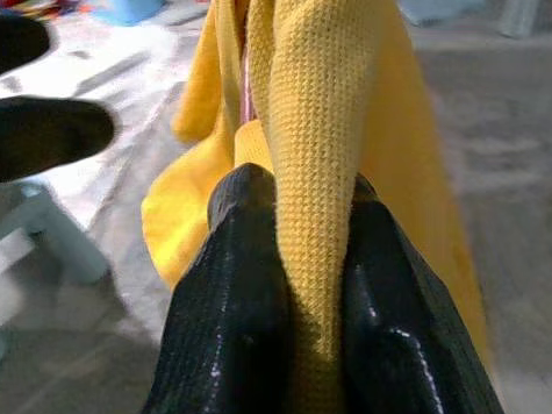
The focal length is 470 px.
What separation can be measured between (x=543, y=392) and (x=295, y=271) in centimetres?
93.0

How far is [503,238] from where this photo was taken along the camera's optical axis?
101.4cm

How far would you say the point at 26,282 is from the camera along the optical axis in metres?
1.046

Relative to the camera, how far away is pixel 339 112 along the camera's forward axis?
0.065 m

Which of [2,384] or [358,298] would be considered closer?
[358,298]

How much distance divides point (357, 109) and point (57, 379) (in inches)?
39.25

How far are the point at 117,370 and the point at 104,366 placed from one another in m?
0.030

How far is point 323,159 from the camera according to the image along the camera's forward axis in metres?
0.064

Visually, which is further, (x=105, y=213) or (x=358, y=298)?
(x=105, y=213)

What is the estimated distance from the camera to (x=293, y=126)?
0.215 feet

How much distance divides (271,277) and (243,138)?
5.2cm

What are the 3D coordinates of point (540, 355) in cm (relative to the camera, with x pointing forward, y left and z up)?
(85.6, -46.3, -25.8)

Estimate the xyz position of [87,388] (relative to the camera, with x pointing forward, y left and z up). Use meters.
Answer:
(0.888, 0.351, -0.337)

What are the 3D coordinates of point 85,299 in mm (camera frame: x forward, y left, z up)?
(1005, 406, -196)

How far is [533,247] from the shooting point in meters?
0.995

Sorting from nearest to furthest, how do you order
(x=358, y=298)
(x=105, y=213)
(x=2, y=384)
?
(x=358, y=298) → (x=2, y=384) → (x=105, y=213)

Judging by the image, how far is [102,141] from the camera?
15.2cm

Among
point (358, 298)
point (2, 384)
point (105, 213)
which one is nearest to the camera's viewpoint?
point (358, 298)

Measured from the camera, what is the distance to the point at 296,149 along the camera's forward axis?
2.54 inches

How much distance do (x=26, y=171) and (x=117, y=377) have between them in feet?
2.813

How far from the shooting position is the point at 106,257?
3.477 ft

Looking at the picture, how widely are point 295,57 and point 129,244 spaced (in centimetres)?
108.6

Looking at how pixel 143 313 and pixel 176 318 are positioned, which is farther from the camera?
pixel 143 313
